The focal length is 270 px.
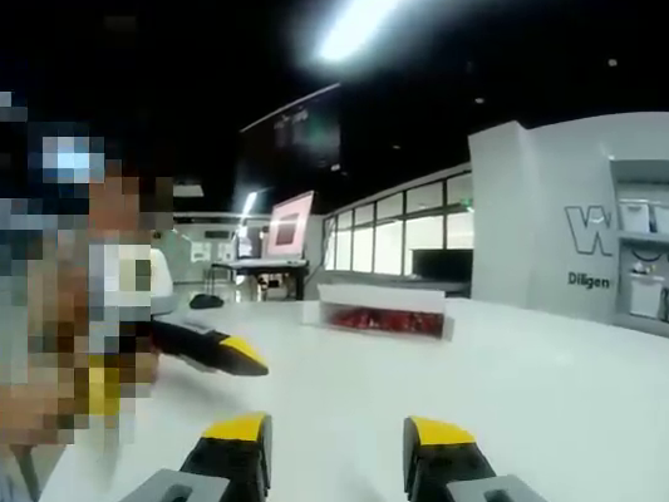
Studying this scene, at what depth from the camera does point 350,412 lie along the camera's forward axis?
0.636 feet

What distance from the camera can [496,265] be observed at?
2.274 meters

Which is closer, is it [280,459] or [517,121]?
[280,459]

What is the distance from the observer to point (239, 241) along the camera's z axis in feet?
16.534

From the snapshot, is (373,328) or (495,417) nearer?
(495,417)

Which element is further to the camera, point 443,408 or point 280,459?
point 443,408

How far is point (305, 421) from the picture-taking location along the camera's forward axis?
0.178 metres

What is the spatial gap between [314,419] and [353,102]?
9.735ft

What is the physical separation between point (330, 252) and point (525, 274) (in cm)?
412.5

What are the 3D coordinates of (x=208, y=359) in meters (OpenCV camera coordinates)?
(-0.106, 0.087, 0.189)

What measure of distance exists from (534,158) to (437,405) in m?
2.881

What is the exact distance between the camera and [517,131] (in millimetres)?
2047

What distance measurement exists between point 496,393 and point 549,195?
260.3 cm

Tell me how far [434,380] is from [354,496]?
0.188 m

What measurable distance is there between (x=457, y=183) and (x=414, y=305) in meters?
3.620

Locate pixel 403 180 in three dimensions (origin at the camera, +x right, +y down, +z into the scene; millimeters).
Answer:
(1179, -1255, 4369)

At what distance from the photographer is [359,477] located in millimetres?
113

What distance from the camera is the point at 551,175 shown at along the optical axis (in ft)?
6.092

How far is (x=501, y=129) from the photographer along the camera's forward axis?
7.283 feet

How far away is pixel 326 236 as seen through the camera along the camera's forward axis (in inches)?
222.64

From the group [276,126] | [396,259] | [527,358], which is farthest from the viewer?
[396,259]

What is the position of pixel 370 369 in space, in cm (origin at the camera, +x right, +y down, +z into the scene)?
(4.4, 14.1, 29.2)

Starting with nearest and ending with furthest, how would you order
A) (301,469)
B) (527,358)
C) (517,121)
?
(301,469), (527,358), (517,121)
